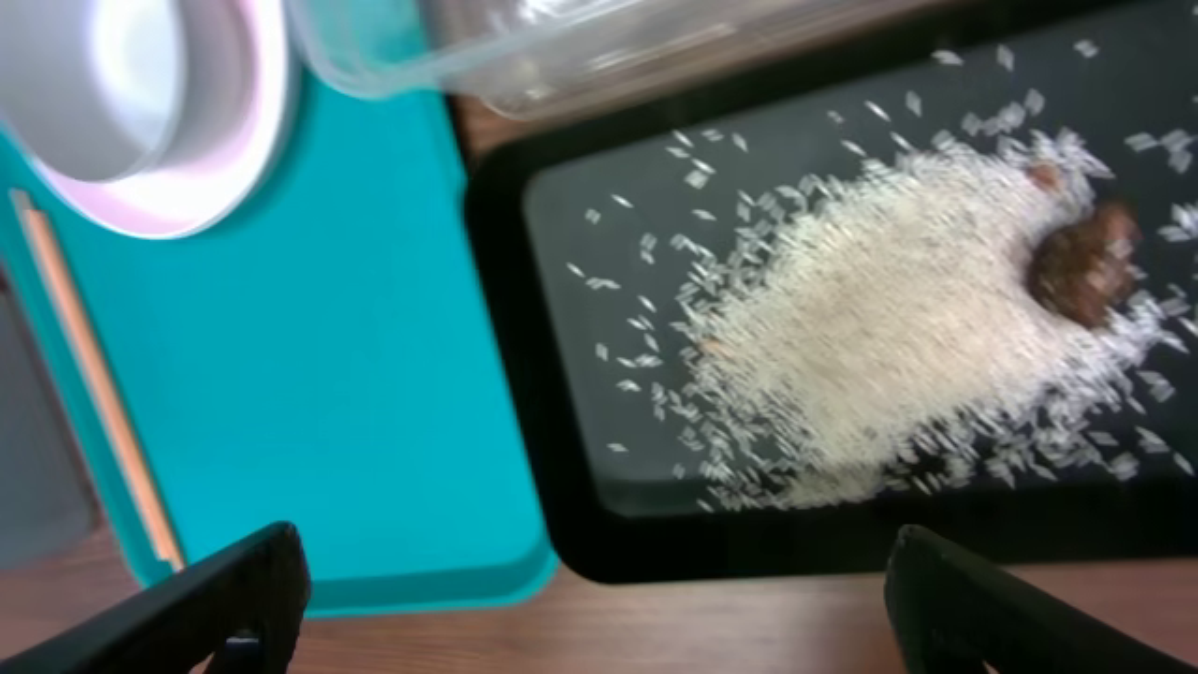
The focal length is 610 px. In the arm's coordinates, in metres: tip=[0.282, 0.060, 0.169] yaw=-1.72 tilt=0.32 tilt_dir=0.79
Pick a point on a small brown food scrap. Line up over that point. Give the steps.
Small brown food scrap: pixel (1079, 272)
Spot straight below the gripper: (703, 324)
Error right in the image: about 0.121 m
Error up in the image: about 0.031 m
Image right, in the arm's axes = (cos(yaw), sin(yaw)) = (cos(-1.72), sin(-1.72)) = (-0.149, -0.989)
Image up, in the arm's axes = (-sin(yaw), cos(yaw)) = (0.989, -0.149)
Move = error right * image right + error up * image up = 0.121 * (-0.149, -0.989) + 0.031 * (0.989, -0.149) = (0.013, -0.124) m
New position = tip + move = (0.282, 0.060) + (0.013, -0.124) = (0.295, -0.064) m
Distance to move = sqrt(0.013^2 + (-0.124)^2) = 0.125 m
Lined up before moving (within 0.02 m)? 0.125 >= 0.02, so no
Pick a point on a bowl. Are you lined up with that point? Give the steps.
Bowl: pixel (122, 72)
Spot straight below the gripper: (703, 324)
Error right in the image: about -0.300 m
Error up in the image: about 0.113 m
Image right, in the arm's axes = (cos(yaw), sin(yaw)) = (cos(-1.72), sin(-1.72)) = (-0.149, -0.989)
Image up, in the arm's axes = (-sin(yaw), cos(yaw)) = (0.989, -0.149)
Move = error right * image right + error up * image up = -0.300 * (-0.149, -0.989) + 0.113 * (0.989, -0.149) = (0.156, 0.280) m
New position = tip + move = (0.282, 0.060) + (0.156, 0.280) = (0.438, 0.340) m
Distance to move = sqrt(0.156^2 + 0.280^2) = 0.321 m
Lined up (within 0.02 m)? 0.321 >= 0.02, so no
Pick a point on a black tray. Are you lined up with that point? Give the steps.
Black tray: pixel (629, 530)
Spot straight below the gripper: (703, 324)
Error right in the image: about -0.029 m
Error up in the image: about -0.099 m
Image right, in the arm's axes = (cos(yaw), sin(yaw)) = (cos(-1.72), sin(-1.72)) = (-0.149, -0.989)
Image up, in the arm's axes = (-sin(yaw), cos(yaw)) = (0.989, -0.149)
Move = error right * image right + error up * image up = -0.029 * (-0.149, -0.989) + (-0.099) * (0.989, -0.149) = (-0.094, 0.043) m
New position = tip + move = (0.282, 0.060) + (-0.094, 0.043) = (0.188, 0.103) m
Distance to move = sqrt((-0.094)^2 + 0.043^2) = 0.103 m
Lined up (within 0.02 m)? 0.103 >= 0.02, so no
